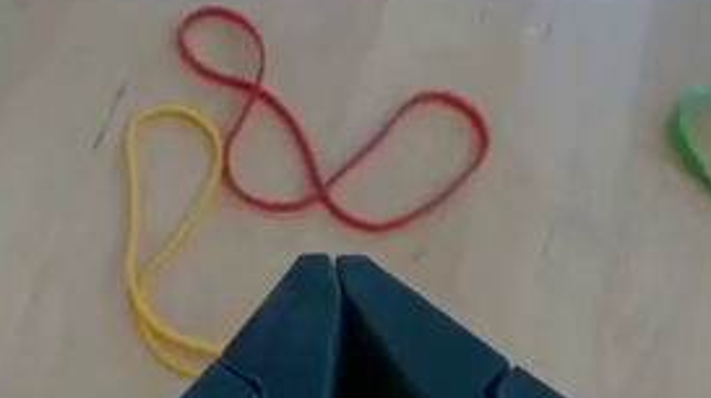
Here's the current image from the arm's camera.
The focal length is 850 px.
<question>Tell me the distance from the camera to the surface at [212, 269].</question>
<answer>~237 mm.</answer>
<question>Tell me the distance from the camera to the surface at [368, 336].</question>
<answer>~84 mm.</answer>
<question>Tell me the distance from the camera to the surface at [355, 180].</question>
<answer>~262 mm.</answer>
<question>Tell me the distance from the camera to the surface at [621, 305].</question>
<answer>~276 mm.</answer>
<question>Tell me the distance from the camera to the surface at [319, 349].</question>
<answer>~79 mm.</answer>
